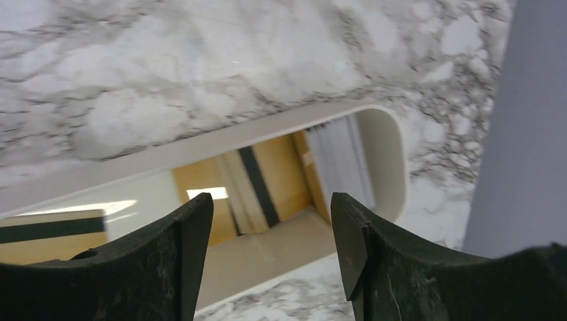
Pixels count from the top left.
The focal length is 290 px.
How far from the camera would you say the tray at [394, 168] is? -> 22.7 cm.
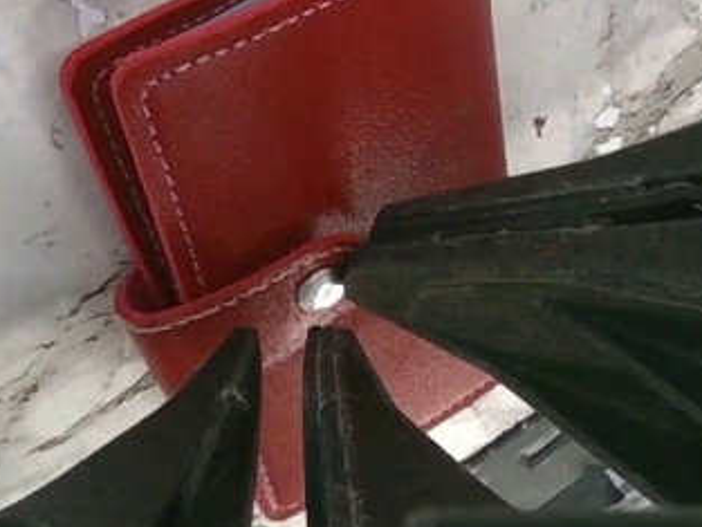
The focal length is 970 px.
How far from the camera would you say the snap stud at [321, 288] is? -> 16.4 cm.
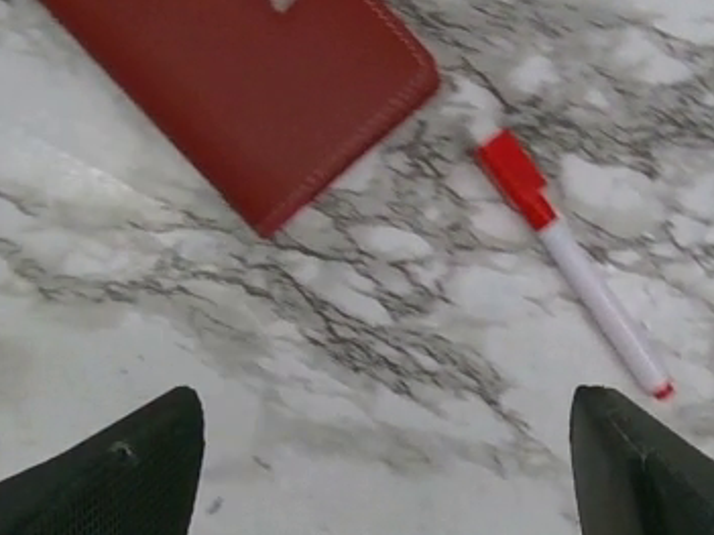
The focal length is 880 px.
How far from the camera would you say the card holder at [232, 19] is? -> 25.7 cm.
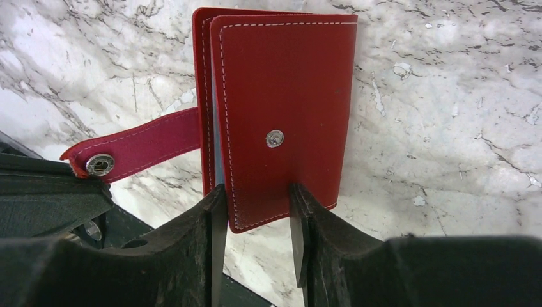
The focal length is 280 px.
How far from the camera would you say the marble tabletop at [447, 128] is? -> 13.7 cm.
